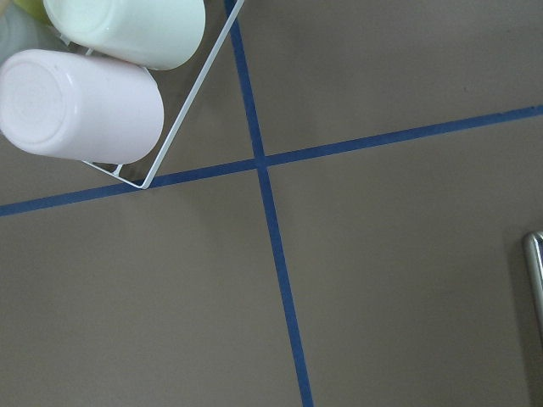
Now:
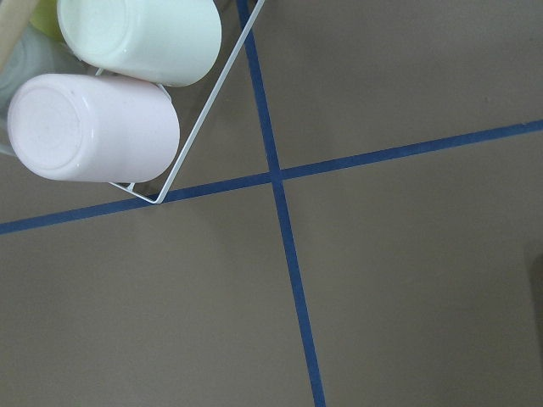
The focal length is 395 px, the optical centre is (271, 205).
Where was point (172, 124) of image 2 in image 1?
[156, 105]
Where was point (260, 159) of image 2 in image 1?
[246, 146]
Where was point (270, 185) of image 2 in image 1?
[255, 171]
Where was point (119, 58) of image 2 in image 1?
[102, 36]
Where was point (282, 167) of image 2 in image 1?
[267, 153]
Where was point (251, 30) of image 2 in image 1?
[236, 19]
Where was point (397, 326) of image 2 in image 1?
[379, 309]
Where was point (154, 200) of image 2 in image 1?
[140, 185]
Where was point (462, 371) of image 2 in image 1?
[443, 354]
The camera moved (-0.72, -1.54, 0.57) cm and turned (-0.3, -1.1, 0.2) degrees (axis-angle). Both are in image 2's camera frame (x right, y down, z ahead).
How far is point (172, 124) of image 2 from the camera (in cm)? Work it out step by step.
Same point in image 1: (156, 105)
Lens distortion: small
Without the rotation = (156, 105) rotated by (0.3, 1.1, -0.2) degrees = (164, 104)
Parallax in y = 104 − 124 = -20 px
Pixels from centre = 104 − 205 = -101 px
Depth = (focal length × move down − pixels from centre × move ahead) ÷ parallax = (395 × (-1.54) − (-101) × 0.57) ÷ (-20) = (-608.3 − (-57.57)) ÷ (-20) = -550.73 ÷ (-20) = 27.5 cm
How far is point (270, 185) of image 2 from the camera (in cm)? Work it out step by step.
Same point in image 1: (255, 171)
Lens distortion: small
Without the rotation = (255, 171) rotated by (0.3, 1.1, -0.2) degrees = (262, 169)
Parallax in y = 169 − 185 = -16 px
Pixels from centre = 169 − 205 = -36 px
Depth = (focal length × move down − pixels from centre × move ahead) ÷ parallax = (395 × (-1.54) − (-36) × 0.57) ÷ (-16) = (-608.3 − (-20.52)) ÷ (-16) = -587.78 ÷ (-16) = 36.7 cm
